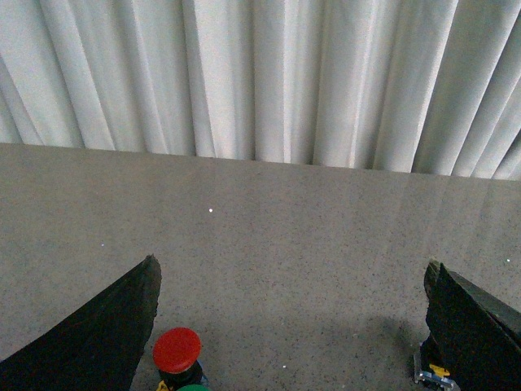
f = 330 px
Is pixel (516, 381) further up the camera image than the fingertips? No
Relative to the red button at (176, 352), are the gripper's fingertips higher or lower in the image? Higher
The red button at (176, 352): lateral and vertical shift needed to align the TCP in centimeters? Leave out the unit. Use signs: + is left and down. [7.6, 16.5]
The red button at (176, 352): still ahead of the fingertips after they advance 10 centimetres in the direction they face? No
